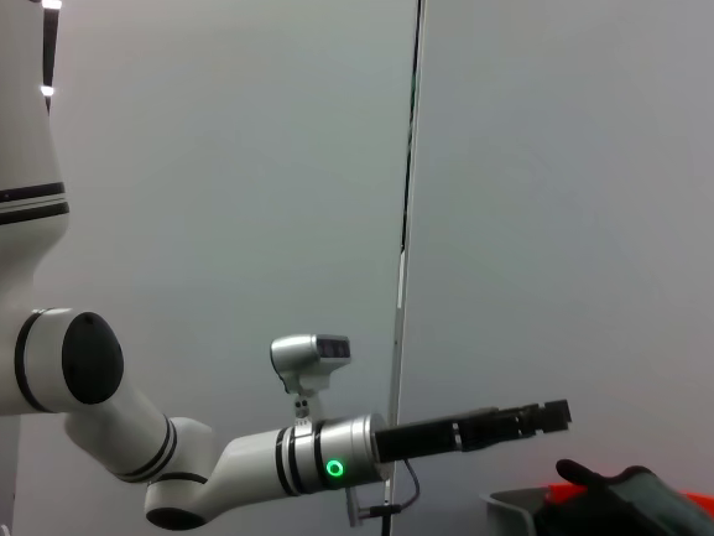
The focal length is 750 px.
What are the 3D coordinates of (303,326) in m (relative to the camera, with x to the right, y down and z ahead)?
(-0.056, 0.062, 0.794)

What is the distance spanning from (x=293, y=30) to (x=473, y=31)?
0.196m

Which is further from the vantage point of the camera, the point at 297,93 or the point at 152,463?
the point at 297,93

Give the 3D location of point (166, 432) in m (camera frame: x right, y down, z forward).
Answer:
(-0.144, 0.125, 0.573)

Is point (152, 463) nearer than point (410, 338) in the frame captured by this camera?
Yes

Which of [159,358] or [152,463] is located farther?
[159,358]

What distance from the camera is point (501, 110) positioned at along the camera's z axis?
0.819 metres

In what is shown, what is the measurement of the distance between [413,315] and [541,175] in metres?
0.207

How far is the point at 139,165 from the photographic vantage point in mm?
813

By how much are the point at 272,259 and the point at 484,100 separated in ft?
0.945

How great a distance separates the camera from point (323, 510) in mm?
776

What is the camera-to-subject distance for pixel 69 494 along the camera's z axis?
785mm

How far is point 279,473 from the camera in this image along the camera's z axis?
0.571 metres

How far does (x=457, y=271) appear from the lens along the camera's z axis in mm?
802

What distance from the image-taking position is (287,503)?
0.777 metres

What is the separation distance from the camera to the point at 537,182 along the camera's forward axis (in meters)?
0.814

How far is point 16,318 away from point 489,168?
1.672 ft
